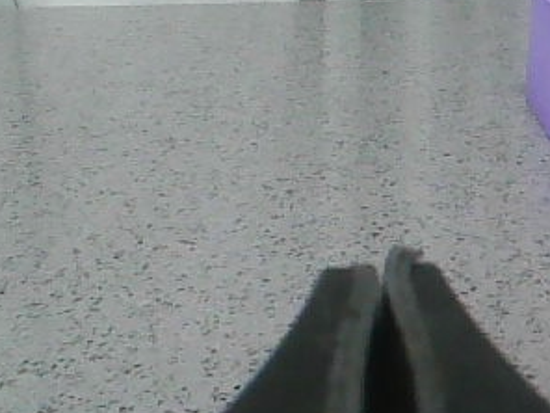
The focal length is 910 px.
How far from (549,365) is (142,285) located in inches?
5.26

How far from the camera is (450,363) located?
9.1 cm

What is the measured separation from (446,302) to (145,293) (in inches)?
8.25

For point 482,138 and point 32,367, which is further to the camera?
point 482,138

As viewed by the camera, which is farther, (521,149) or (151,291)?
(521,149)

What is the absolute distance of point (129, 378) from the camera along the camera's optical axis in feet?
0.878

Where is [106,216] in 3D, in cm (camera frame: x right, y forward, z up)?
(-6.3, 35.8, -0.3)

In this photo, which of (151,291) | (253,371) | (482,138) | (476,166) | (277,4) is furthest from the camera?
(277,4)

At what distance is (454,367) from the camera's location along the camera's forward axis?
0.295ft

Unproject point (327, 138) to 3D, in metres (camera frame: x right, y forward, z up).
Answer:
(0.024, 0.411, 0.030)

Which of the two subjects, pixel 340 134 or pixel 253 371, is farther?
pixel 340 134

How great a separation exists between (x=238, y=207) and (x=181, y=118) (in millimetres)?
104

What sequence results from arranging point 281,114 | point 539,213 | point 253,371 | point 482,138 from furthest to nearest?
point 281,114 → point 482,138 → point 539,213 → point 253,371

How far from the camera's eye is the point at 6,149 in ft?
1.388

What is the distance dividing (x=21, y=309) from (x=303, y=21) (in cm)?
33.7

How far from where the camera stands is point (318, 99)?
0.459m

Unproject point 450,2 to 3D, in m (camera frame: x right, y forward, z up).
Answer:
(0.122, 0.617, 0.141)

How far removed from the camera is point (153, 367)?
0.271 m

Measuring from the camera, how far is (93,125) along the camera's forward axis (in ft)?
1.460

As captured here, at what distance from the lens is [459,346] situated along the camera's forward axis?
0.095 m

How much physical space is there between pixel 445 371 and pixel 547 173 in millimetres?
293

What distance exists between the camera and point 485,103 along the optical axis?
1.440 feet

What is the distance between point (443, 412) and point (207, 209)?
0.917 feet
